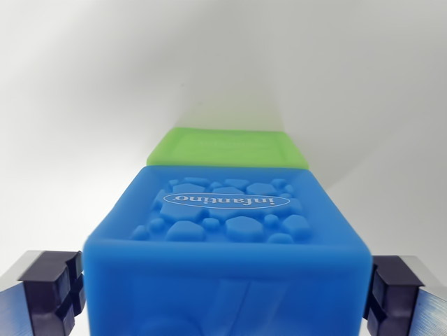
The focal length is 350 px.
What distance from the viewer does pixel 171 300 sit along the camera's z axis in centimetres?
7.2

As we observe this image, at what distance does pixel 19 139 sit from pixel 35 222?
0.042 meters

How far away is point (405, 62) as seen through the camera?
0.505 ft

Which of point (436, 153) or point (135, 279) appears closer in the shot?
point (135, 279)

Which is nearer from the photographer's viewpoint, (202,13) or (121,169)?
(202,13)

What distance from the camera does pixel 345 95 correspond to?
0.158 meters

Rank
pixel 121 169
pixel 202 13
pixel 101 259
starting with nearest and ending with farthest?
pixel 101 259 → pixel 202 13 → pixel 121 169

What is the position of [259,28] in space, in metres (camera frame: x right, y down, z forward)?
(0.013, -0.059, 0.150)

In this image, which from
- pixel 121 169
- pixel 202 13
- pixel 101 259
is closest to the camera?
pixel 101 259

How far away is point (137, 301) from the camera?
72 millimetres

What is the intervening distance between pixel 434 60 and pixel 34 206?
0.644 ft

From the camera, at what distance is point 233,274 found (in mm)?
70

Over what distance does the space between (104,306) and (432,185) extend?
0.520ft

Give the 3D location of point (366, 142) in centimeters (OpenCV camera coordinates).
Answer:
(6.4, -1.3, 16.5)

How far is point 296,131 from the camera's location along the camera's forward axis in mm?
163

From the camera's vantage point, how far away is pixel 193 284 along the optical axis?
70mm

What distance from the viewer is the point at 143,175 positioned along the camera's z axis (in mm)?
104

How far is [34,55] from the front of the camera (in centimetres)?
15.4

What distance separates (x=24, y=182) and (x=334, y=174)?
0.487 feet

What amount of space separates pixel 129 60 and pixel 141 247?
0.108 meters

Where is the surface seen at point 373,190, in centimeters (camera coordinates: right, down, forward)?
(6.9, 1.0, 17.2)

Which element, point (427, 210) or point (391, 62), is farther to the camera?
point (427, 210)

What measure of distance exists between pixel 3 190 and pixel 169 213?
0.133 m
